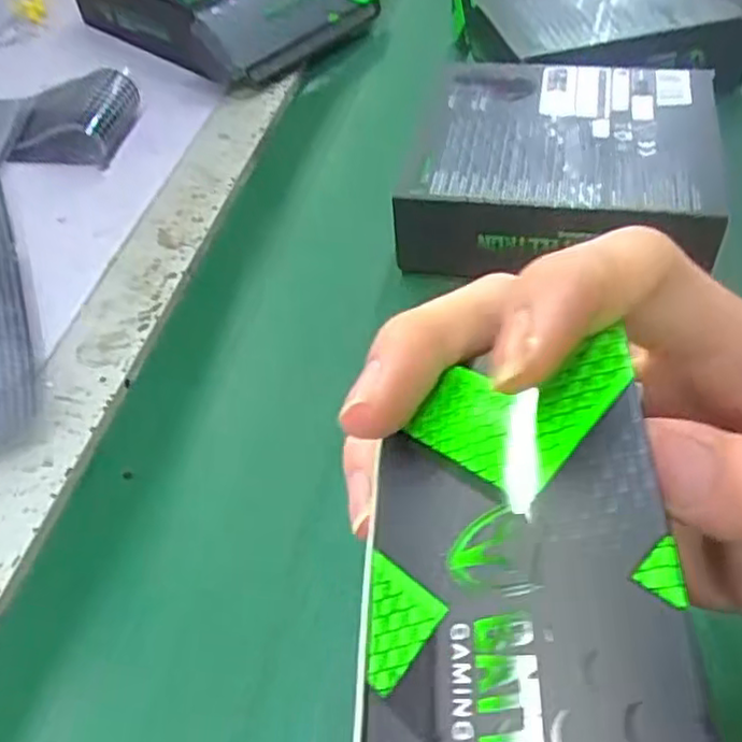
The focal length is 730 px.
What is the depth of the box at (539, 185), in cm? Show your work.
Edge pixels: (393, 197), (727, 197)
Physical size: about 21.3 cm
Size in the image = 727 - 393 = 334 px
Distance = focal length * physical size / size in the image = 730 * 21.3 / 334 = 46.6 cm
